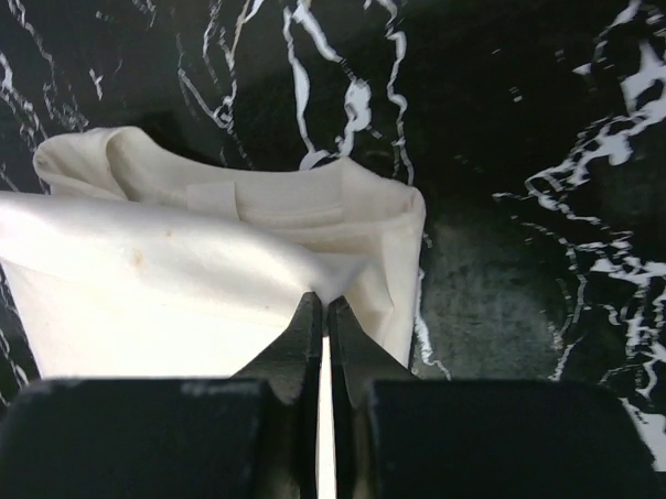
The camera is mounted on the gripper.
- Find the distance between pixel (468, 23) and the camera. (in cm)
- The depth is 15.9 centimetres.
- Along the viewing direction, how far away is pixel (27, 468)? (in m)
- Depth: 0.030 metres.
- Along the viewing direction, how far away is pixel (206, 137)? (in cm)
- Around 22.6 centimetres.
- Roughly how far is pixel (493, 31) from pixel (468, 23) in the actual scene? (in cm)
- Best guess: 1.0 centimetres.
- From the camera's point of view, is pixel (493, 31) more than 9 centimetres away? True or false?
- true
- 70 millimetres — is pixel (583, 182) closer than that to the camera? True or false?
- false
